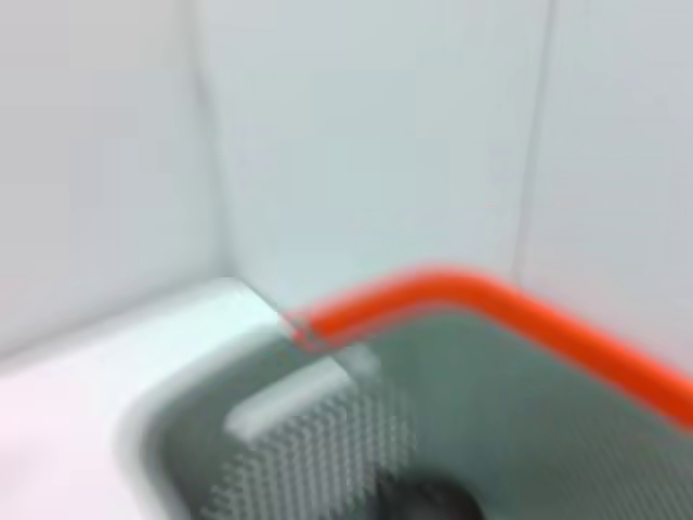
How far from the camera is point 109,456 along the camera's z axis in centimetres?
55.7

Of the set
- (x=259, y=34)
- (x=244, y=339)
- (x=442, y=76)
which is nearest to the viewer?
(x=442, y=76)

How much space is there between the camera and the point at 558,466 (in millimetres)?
438

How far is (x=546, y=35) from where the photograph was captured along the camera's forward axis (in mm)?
357

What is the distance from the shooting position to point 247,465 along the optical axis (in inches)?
16.29

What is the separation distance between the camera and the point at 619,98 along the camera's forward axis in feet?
1.115

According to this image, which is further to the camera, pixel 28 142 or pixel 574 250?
pixel 28 142

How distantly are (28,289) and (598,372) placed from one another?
565 mm

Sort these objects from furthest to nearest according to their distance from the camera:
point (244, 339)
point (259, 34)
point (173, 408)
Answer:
point (244, 339) > point (259, 34) > point (173, 408)

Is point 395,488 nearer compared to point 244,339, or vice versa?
point 395,488

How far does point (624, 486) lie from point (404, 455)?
163mm

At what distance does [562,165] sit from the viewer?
0.384 m

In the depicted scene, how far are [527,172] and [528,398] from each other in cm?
14.8

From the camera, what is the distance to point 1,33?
557 millimetres

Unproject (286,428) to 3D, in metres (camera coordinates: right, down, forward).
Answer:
(-0.043, 0.107, 0.425)

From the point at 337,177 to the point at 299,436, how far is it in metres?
0.224

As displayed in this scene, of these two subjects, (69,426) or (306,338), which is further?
(69,426)

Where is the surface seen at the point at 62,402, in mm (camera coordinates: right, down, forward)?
(-267, 129, 607)

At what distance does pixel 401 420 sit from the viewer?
493 mm

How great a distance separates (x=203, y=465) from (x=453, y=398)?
187mm

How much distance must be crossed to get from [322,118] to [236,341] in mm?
262

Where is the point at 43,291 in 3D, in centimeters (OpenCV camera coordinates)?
(-32.4, 3.1, 69.4)

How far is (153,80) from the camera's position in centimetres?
65.4
